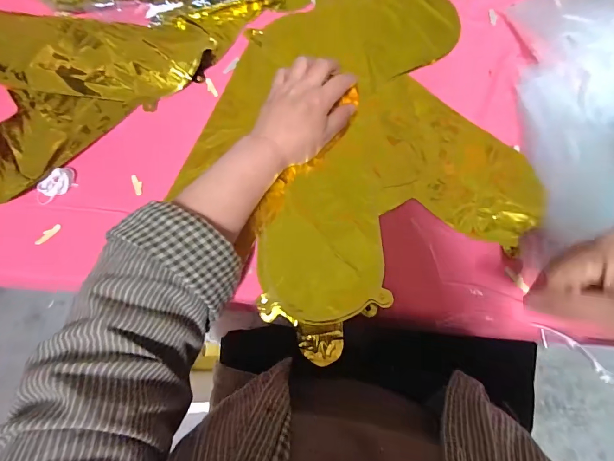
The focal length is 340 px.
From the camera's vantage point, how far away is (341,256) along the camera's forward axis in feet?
1.115

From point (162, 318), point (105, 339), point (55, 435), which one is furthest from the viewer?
point (162, 318)

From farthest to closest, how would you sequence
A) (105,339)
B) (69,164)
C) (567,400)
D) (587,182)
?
(567,400) > (69,164) > (587,182) > (105,339)

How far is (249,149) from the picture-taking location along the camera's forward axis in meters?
0.321

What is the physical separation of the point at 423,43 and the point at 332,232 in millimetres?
262

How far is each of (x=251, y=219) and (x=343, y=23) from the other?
0.274 m

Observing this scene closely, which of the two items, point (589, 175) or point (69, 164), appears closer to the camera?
point (589, 175)

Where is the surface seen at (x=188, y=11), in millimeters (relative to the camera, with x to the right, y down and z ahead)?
(-152, -280, 427)

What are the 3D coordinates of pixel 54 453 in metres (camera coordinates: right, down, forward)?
(-0.133, 0.117, 0.181)

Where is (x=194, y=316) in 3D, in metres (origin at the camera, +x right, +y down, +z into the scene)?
(-0.091, 0.068, 0.275)

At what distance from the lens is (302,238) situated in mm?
348

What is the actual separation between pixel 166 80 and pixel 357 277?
0.316 metres

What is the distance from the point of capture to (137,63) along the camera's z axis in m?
0.393

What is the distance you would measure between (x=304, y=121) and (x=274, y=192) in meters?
0.080

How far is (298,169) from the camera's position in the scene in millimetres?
374

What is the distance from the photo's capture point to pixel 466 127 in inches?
14.69

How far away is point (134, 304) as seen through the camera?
242 millimetres

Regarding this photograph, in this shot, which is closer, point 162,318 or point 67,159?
point 162,318

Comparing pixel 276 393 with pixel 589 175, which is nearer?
pixel 276 393

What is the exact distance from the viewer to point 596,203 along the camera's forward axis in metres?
0.315

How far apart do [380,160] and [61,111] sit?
378 mm

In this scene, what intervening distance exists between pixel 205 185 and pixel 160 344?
131mm

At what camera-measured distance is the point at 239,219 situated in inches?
12.24
